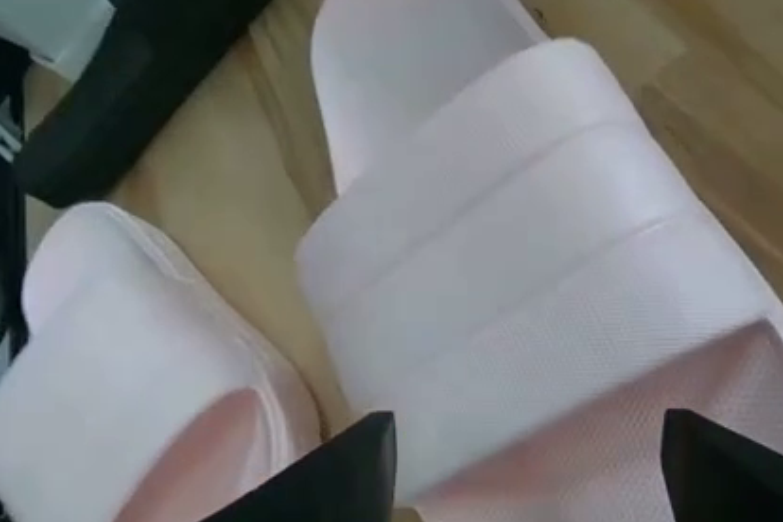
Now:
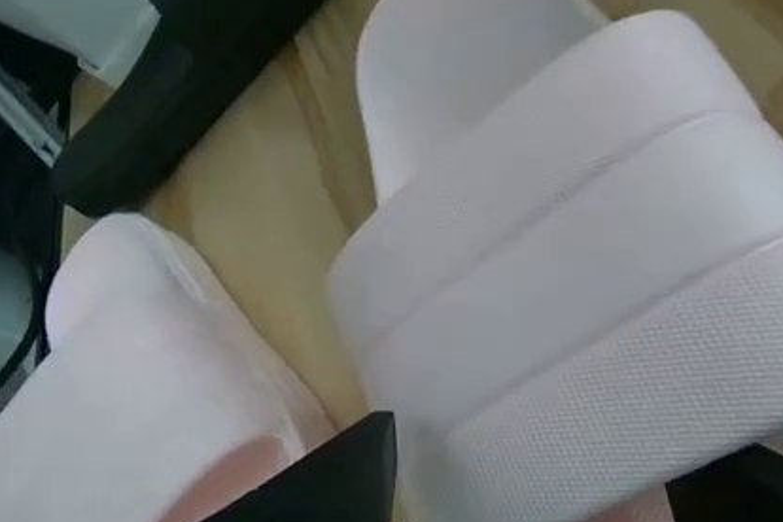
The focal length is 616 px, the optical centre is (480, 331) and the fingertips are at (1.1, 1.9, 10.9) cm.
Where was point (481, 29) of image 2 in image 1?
[420, 22]
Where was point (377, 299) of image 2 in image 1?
[338, 276]
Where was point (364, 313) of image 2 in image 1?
[327, 286]
